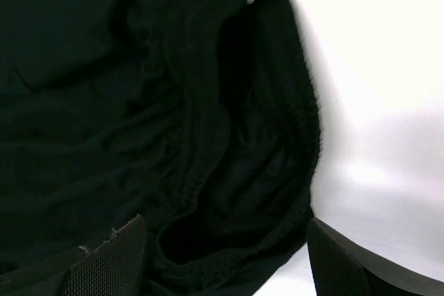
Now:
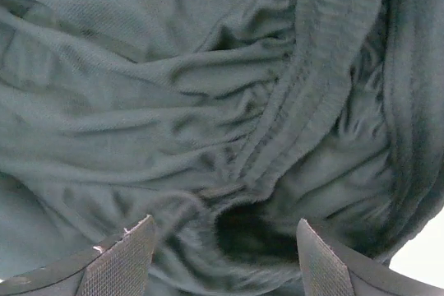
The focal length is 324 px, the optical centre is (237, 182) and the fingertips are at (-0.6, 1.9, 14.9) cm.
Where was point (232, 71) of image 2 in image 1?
[146, 127]
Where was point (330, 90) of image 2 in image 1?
[217, 118]
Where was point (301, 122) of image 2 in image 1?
[206, 148]
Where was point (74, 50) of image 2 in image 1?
[27, 149]
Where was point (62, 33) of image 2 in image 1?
[18, 141]
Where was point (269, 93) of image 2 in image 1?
[180, 134]
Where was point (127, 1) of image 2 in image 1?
[56, 103]
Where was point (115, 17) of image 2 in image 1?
[51, 117]
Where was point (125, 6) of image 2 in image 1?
[56, 107]
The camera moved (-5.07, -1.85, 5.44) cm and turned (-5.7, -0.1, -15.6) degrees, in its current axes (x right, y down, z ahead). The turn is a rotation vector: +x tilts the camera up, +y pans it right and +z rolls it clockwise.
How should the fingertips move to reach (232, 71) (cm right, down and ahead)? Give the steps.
Match in image 1: (146, 127)
Lens distortion: small
Corrected for the turn = (146, 127) rotated by (5.7, 0.1, 15.6) degrees = (167, 70)
Disparity in x = 167 - 232 = -65 px
Pixels from centre = 167 - 237 = -70 px
Depth = (focal length * move right - pixels from centre * move ahead) / disparity = (324 * (-5.07) - (-70) * 5.44) / (-65) = (-1642.68 - (-380.8)) / (-65) = -1261.88 / (-65) = 19.4 cm
Right of the camera = (x - centre x) * depth / focal length = (232 - 237) * 19.4 / 324 = -0.3 cm
Down from the camera = (y - centre y) * depth / focal length = (71 - 182) * 19.4 / 324 = -6.6 cm
Offset = (right, down, depth) - fingertips = (-0.3, -6.6, 19.4) - (-0.6, 1.9, 14.9) = (0.3, -8.5, 4.5) cm
Between the fingers? no
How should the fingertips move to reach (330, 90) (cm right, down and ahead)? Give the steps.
Match in image 1: (217, 118)
Lens distortion: small
Corrected for the turn = (217, 118) rotated by (5.7, 0.1, 15.6) degrees = (240, 81)
Disparity in x = 240 - 330 = -90 px
Pixels from centre = 240 - 237 = 3 px
Depth = (focal length * move right - pixels from centre * move ahead) / disparity = (324 * (-5.07) - 3 * 5.44) / (-90) = (-1642.68 - 16.32) / (-90) = -1659 / (-90) = 18.4 cm
Right of the camera = (x - centre x) * depth / focal length = (330 - 237) * 18.4 / 324 = 5.3 cm
Down from the camera = (y - centre y) * depth / focal length = (90 - 182) * 18.4 / 324 = -5.2 cm
Offset = (right, down, depth) - fingertips = (5.3, -5.2, 18.4) - (-0.6, 1.9, 14.9) = (5.9, -7.1, 3.5) cm
Between the fingers? no
